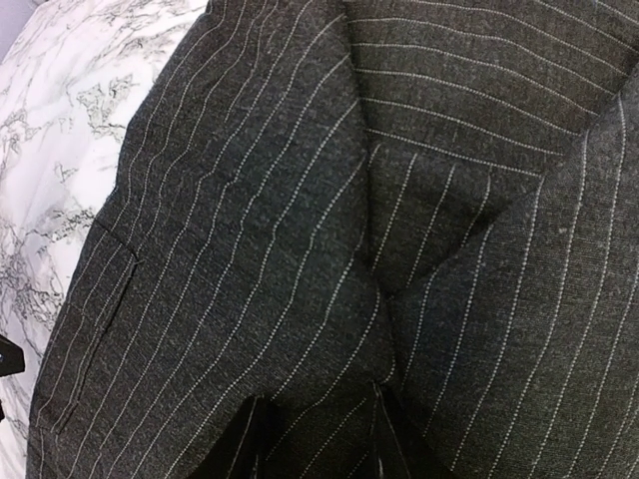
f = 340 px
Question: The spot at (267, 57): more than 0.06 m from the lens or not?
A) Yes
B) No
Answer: A

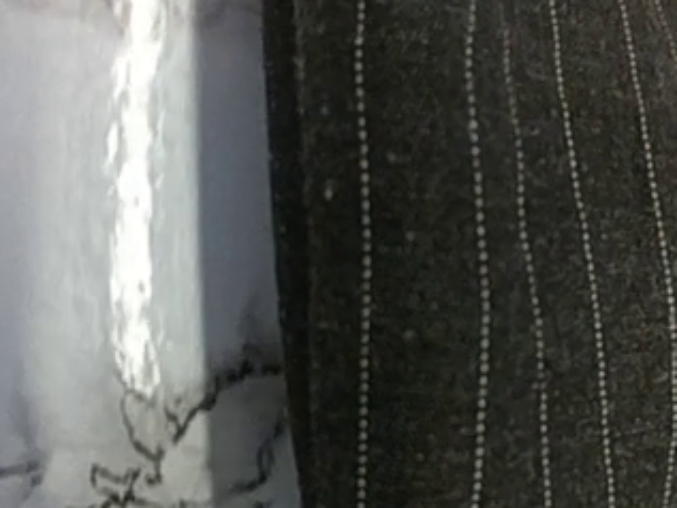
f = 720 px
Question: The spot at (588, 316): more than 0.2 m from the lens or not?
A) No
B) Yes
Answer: A

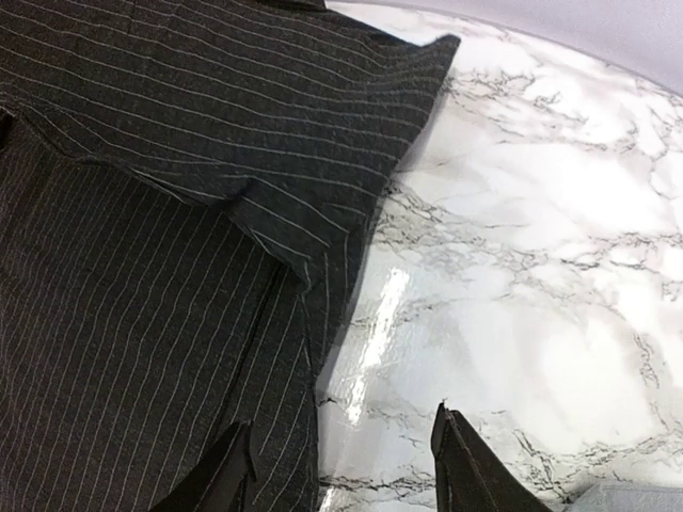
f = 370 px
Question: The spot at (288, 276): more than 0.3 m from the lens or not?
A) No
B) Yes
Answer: A

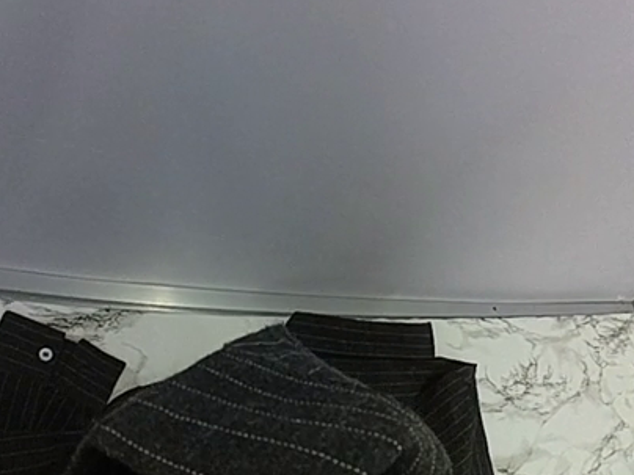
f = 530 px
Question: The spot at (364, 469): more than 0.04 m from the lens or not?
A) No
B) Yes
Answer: B

